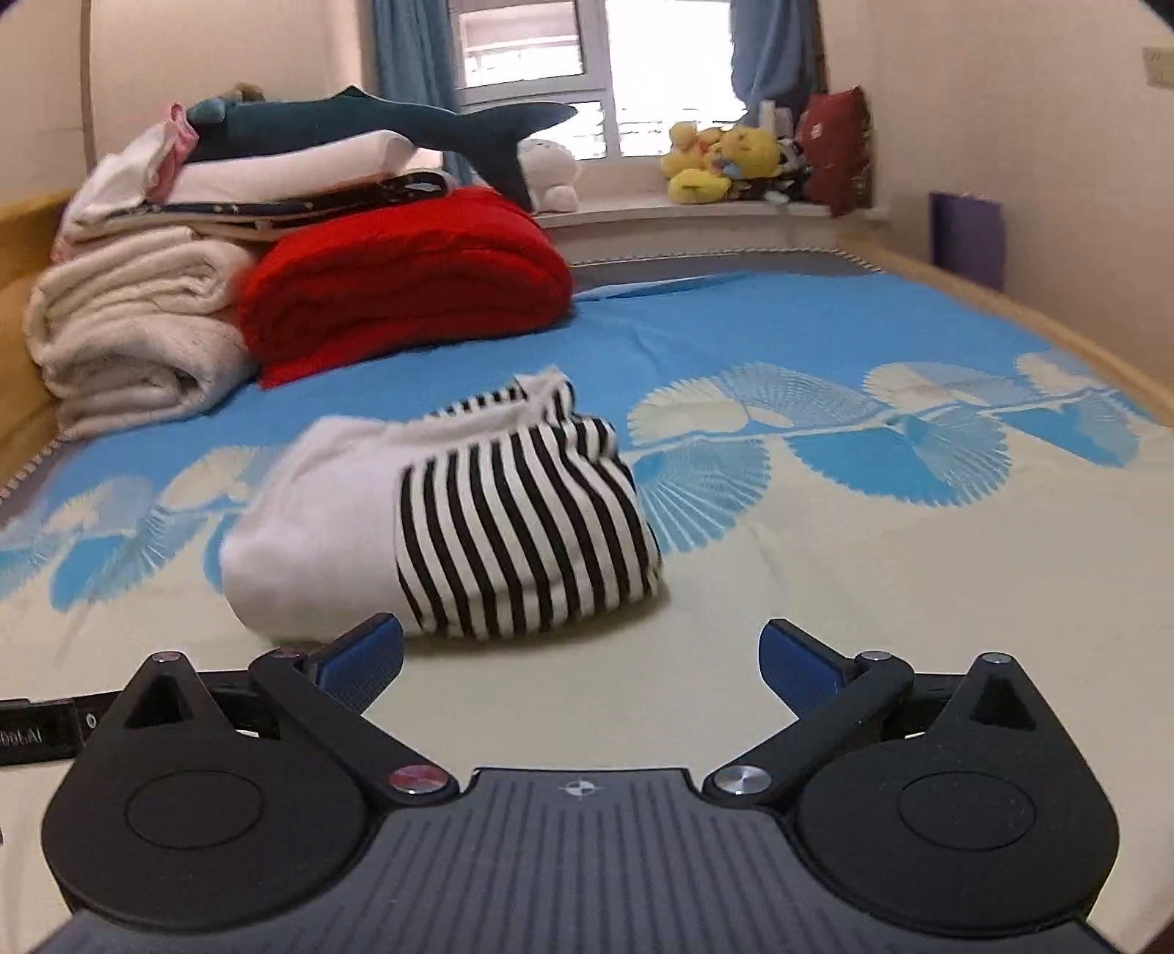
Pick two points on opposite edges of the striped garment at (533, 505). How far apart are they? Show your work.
Physical size ≈ 15.8 cm
Opposite edges: (396, 556), (628, 470)
Apparent size = √((628 - 396)² + (556 - 470)²) = 247 px
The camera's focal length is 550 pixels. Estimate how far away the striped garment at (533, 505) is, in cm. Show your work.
Depth = focal length · physical size / apparent size = 550 · 15.8 / 247 = 35.2 cm
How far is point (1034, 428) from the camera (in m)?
0.455
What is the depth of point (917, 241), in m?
1.216
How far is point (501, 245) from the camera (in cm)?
82.4
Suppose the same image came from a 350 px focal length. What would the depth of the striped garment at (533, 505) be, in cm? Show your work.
Depth = focal length · physical size / apparent size = 350 · 15.8 / 247 = 22.4 cm
